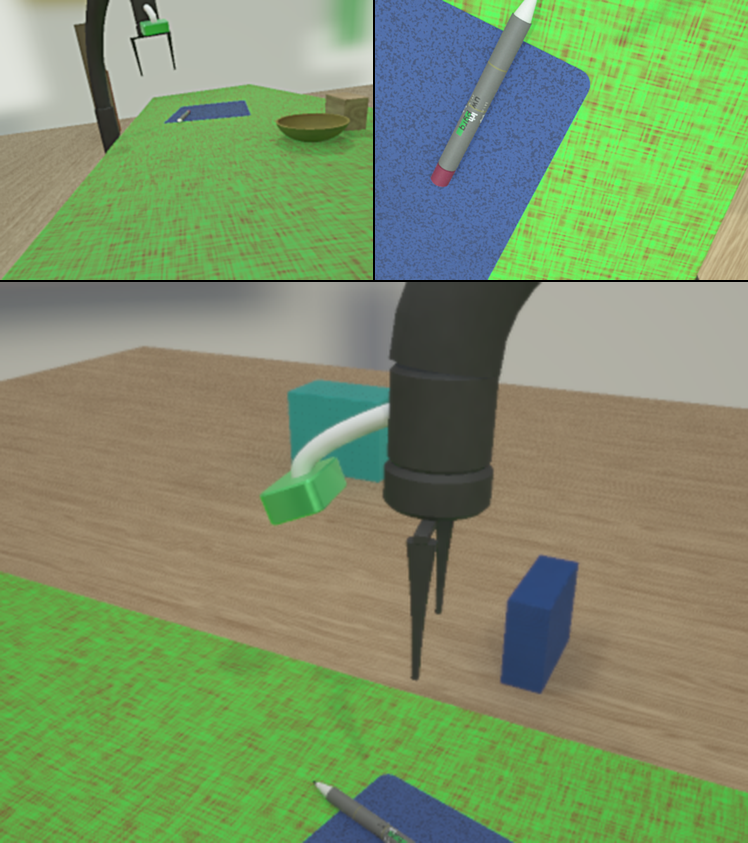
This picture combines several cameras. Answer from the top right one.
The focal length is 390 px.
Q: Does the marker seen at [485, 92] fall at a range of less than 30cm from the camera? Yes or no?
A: Yes
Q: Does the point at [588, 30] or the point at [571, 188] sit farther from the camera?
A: The point at [571, 188]
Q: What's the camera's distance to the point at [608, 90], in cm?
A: 24.4cm
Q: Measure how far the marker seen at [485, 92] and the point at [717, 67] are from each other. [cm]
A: 13.9cm
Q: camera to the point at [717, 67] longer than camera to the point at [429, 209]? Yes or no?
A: No
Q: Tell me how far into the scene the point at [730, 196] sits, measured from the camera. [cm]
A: 26.6cm
